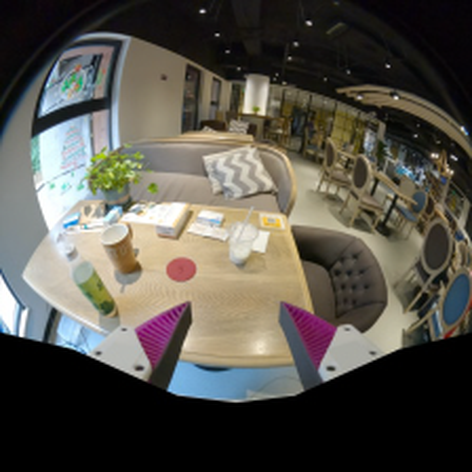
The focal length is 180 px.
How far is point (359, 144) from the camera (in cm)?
476.1
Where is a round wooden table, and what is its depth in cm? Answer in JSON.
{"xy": [211, 285], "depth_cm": 48.5}
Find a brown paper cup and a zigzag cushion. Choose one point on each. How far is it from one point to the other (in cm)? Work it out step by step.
Brown paper cup: at (121, 249), depth ≈ 41.1 cm
Zigzag cushion: at (237, 171), depth ≈ 133.8 cm
Offset in the image plane ≈ 59.8 cm
Depth offset = 133.8 − 41.1 = 92.7 cm
Total distance = √(offset in the image plane² + depth offset²) = √(59.8² + 92.7²) = 110.3 cm
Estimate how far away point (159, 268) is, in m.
0.51
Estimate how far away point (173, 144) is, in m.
1.48
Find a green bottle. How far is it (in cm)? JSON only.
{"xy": [97, 291], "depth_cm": 29.8}
